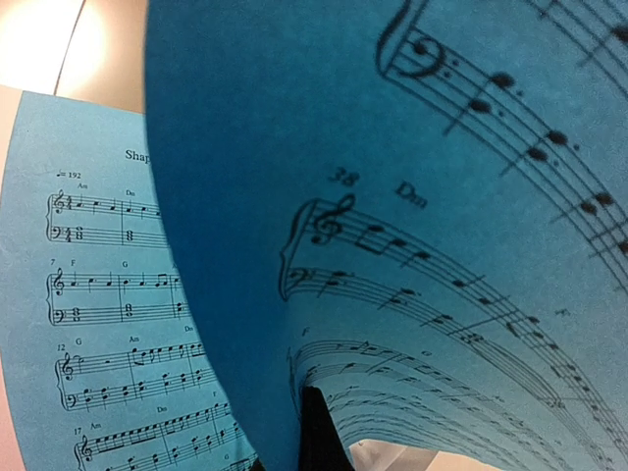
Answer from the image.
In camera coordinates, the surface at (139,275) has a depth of 5.8 in.
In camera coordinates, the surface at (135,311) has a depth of 5.5 in.
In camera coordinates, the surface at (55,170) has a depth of 5.0 in.
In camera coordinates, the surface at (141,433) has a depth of 4.7 in.
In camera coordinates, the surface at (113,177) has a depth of 5.9 in.
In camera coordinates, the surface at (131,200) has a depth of 6.1 in.
